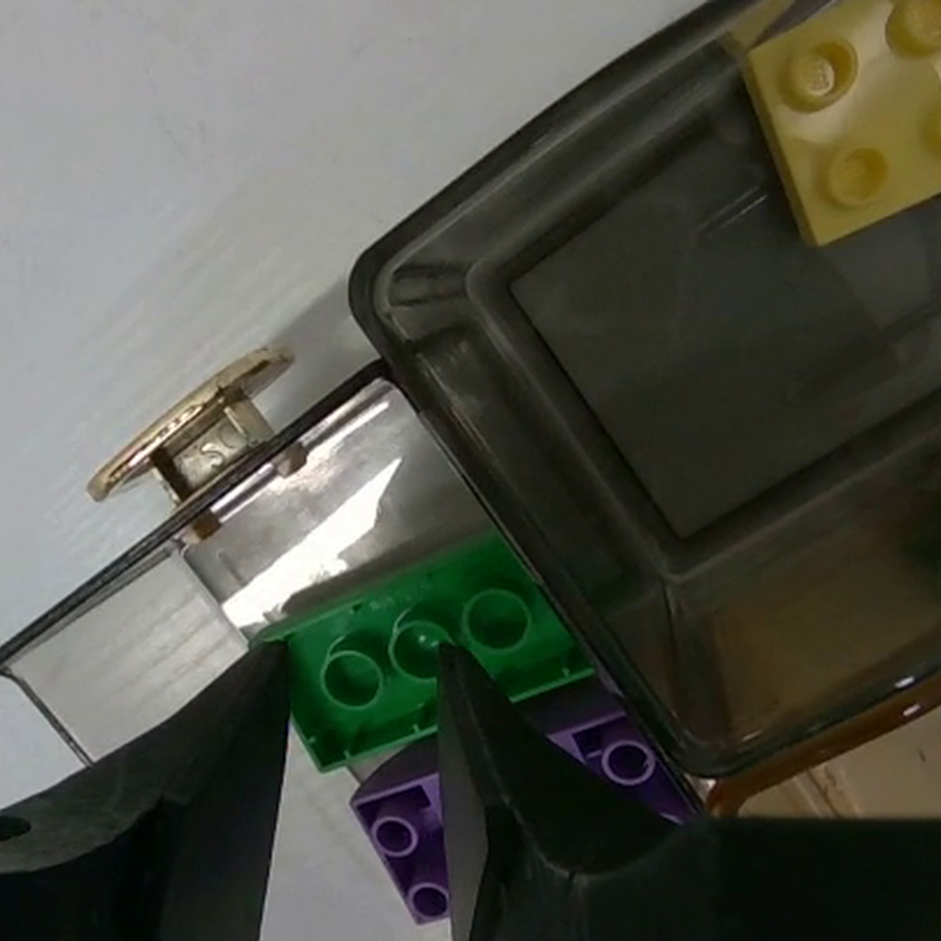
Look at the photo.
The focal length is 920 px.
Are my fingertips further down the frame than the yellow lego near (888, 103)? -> yes
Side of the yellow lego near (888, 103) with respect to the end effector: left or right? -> right
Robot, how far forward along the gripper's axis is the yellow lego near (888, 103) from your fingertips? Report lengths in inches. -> 2.3 inches
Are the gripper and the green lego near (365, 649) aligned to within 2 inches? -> yes
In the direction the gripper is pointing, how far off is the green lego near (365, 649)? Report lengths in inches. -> 0.7 inches
